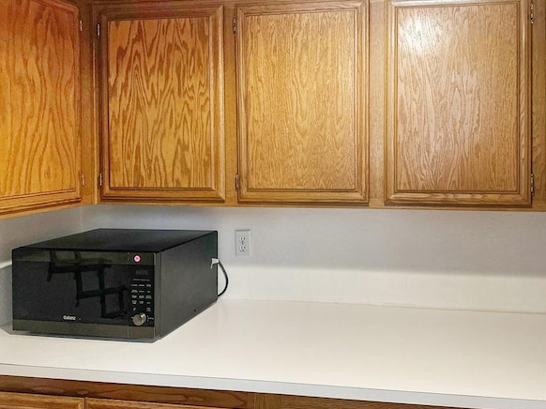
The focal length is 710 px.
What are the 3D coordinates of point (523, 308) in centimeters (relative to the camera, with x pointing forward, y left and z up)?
(250, -89, -37)

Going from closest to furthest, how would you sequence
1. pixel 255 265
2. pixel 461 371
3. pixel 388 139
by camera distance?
pixel 461 371, pixel 388 139, pixel 255 265

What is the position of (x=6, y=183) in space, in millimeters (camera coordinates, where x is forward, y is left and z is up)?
(2005, 760, 60)

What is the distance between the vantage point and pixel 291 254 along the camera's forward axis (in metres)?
2.67

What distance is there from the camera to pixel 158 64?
2357 millimetres

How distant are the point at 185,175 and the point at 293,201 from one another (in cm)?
38

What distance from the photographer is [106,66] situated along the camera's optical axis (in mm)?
2414

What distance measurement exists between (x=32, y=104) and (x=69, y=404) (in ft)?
2.92

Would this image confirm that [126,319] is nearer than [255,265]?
Yes

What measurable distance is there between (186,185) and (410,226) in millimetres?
827

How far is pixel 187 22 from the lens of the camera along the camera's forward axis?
7.67 ft

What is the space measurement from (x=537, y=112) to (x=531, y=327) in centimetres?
71

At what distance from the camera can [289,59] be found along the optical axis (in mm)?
2280

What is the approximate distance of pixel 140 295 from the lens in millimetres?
2169

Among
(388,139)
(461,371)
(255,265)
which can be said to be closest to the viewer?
(461,371)

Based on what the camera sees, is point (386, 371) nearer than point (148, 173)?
Yes

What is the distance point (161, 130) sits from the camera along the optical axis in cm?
237

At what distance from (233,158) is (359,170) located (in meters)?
0.42

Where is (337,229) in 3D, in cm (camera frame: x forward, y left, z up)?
(262, -24, -9)

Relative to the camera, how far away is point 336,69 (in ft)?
7.39

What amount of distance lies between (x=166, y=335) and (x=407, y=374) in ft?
2.57

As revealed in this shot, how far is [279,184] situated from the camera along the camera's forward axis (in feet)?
7.61

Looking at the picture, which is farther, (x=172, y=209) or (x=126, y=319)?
(x=172, y=209)
